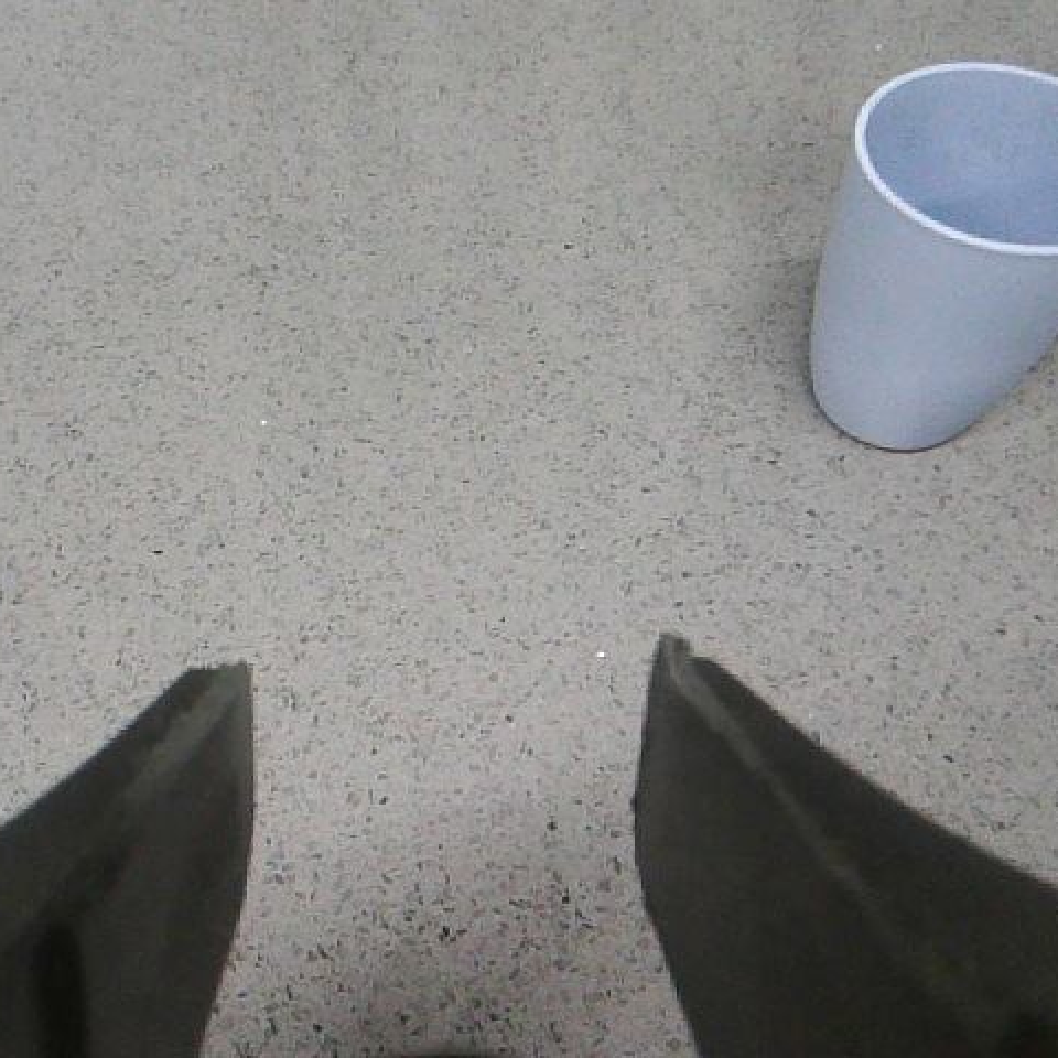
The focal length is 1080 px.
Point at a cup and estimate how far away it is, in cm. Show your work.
Pixel: (990, 199)
Edge pixels: (931, 445), (1025, 69)
Span in the image = √((1025 − 931)² + (445 − 69)²) = 388 px
Real span ≈ 11.5 cm
Distance from the camera = focal length × real span / span in the image = 1080 × 11.5 / 388 = 32.0 cm
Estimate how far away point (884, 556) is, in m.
0.345
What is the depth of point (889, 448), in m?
0.367
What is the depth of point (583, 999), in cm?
27.8
